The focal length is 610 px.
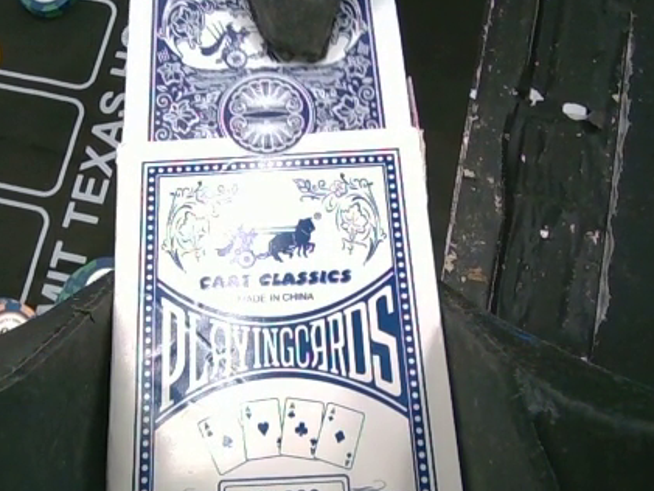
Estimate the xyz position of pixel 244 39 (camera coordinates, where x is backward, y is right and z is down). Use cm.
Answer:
(-13.2, -1.8, -4.6)

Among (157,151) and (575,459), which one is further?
(157,151)

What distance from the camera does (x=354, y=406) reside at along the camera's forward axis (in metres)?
0.071

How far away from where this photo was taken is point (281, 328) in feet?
0.385

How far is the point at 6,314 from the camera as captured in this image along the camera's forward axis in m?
0.352

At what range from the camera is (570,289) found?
1.320 ft

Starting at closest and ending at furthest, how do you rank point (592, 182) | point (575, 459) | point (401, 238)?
1. point (575, 459)
2. point (401, 238)
3. point (592, 182)

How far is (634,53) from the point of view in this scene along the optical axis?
436mm

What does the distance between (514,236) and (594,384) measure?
33.8 centimetres

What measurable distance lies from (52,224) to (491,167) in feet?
0.973

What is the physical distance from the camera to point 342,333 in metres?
0.102

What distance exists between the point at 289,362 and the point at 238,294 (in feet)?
0.054

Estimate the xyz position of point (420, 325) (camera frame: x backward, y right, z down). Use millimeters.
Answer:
(-118, 18, 15)

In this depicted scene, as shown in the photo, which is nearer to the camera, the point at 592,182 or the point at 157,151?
the point at 157,151

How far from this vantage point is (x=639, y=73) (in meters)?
0.433

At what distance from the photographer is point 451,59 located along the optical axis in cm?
42.5

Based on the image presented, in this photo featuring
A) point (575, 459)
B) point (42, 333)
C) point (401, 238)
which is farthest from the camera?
point (401, 238)

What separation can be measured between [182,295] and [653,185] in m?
0.390

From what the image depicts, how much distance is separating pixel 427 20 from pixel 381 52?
1.065 ft

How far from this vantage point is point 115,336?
4.56 inches

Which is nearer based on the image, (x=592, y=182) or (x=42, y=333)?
(x=42, y=333)

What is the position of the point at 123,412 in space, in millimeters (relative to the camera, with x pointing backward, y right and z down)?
(-66, -22, 18)

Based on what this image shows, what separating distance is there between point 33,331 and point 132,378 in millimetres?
30
